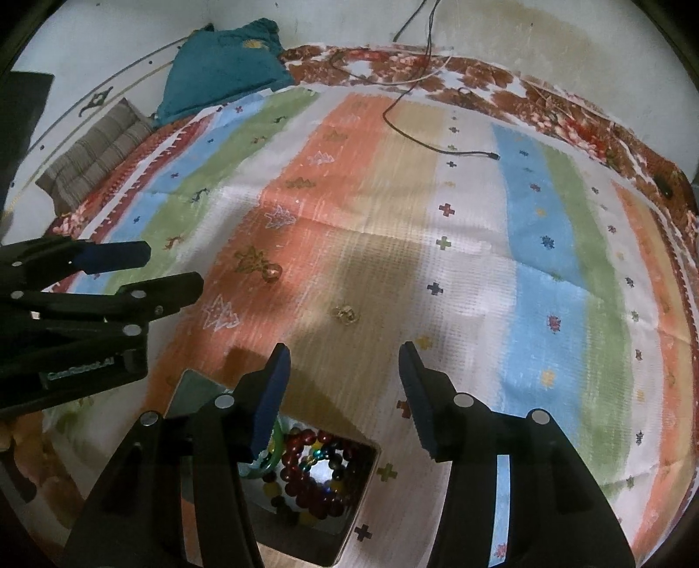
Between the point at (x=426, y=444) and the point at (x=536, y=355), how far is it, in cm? ~20.5 cm
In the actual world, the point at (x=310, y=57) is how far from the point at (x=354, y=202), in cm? Somewhere around 71.0 cm.
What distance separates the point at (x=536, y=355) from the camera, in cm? It's roughly 20.6 cm from the lens.
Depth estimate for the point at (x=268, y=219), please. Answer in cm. The camera is 30.3 cm from the point at (x=268, y=219).
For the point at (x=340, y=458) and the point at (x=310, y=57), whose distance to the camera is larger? The point at (x=310, y=57) lies farther out.
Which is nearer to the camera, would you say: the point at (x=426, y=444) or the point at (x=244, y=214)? The point at (x=426, y=444), I think.
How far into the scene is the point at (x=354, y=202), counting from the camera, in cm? That's 31.2 cm.
